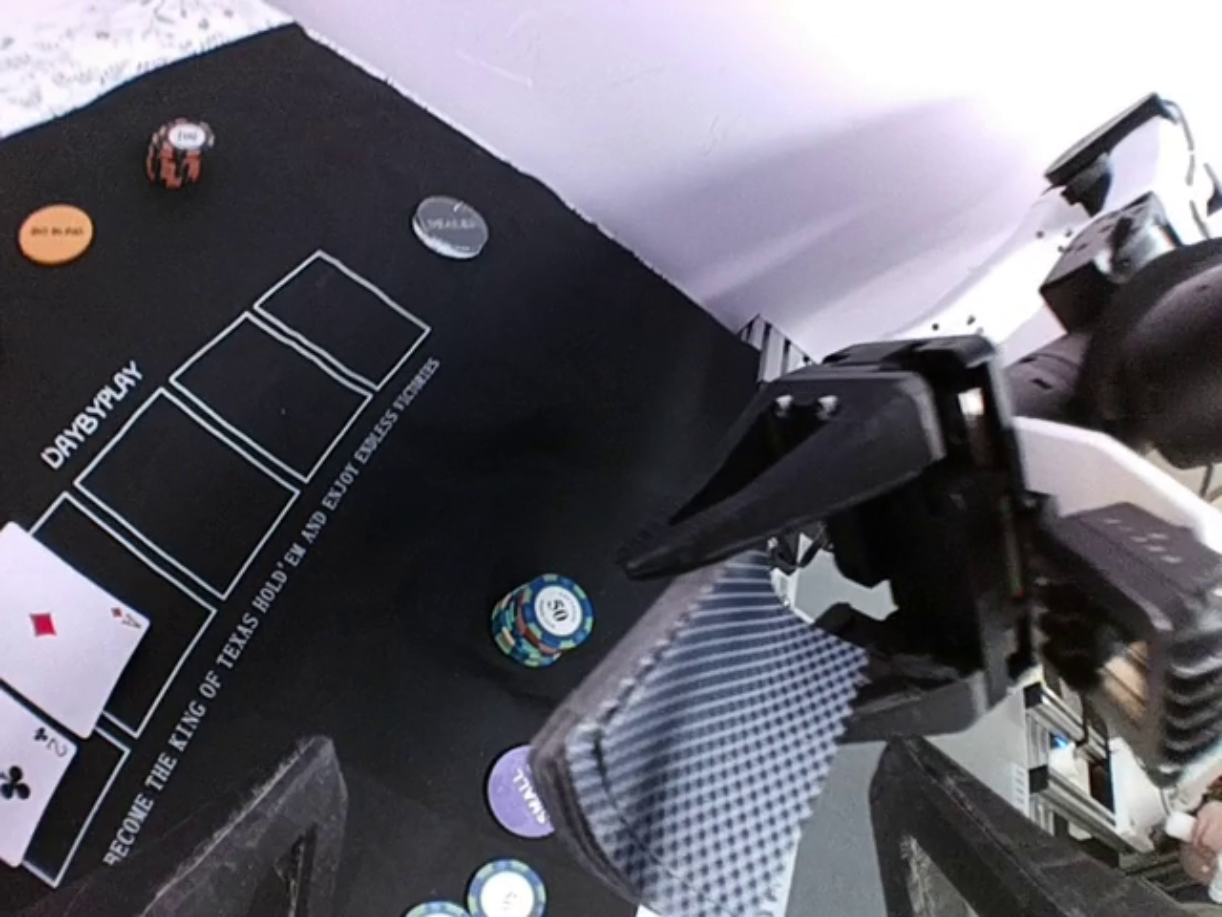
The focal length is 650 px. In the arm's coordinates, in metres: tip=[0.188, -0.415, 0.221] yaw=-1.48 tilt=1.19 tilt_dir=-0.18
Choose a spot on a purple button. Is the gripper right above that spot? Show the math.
Purple button: pixel (516, 803)
Spot straight below the gripper: (582, 786)
Gap right in the picture ≈ 0.085 m (measured parallel to the ground, though from here the point appears left of the landing spot)
Gap up in the picture ≈ 0.023 m (measured parallel to the ground, though from here the point appears below the landing spot)
Picture right, in the arm's axes = (cos(yaw), sin(yaw)) = (cos(-1.48), sin(-1.48)) = (0.091, -0.996)
Picture up, in the arm's axes = (-sin(yaw), cos(yaw)) = (0.996, 0.091)
Move = gap right × picture right + gap up × picture up = 0.085 × (0.091, -0.996) + 0.023 × (0.996, 0.091) = (0.031, -0.083) m
Goal = tip + move = (0.188, -0.415) + (0.031, -0.083) = (0.219, -0.498) m
Length of the move = √(0.031² + (-0.083)²) = 0.089 m
Lined up (within 0.02 m)? 0.089 ≥ 0.02, so no
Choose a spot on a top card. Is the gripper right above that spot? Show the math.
Top card: pixel (69, 639)
Spot straight below the gripper: (582, 786)
Gap right in the picture ≈ -0.132 m
Gap up in the picture ≈ 0.046 m
Picture right, in the arm's axes = (cos(yaw), sin(yaw)) = (cos(-1.48), sin(-1.48)) = (0.091, -0.996)
Picture up, in the arm's axes = (-sin(yaw), cos(yaw)) = (0.996, 0.091)
Move = gap right × picture right + gap up × picture up = -0.132 × (0.091, -0.996) + 0.046 × (0.996, 0.091) = (0.034, 0.136) m
Goal = tip + move = (0.188, -0.415) + (0.034, 0.136) = (0.222, -0.279) m
Length of the move = √(0.034² + 0.136²) = 0.140 m
Lined up (within 0.02 m)? 0.140 ≥ 0.02, so no
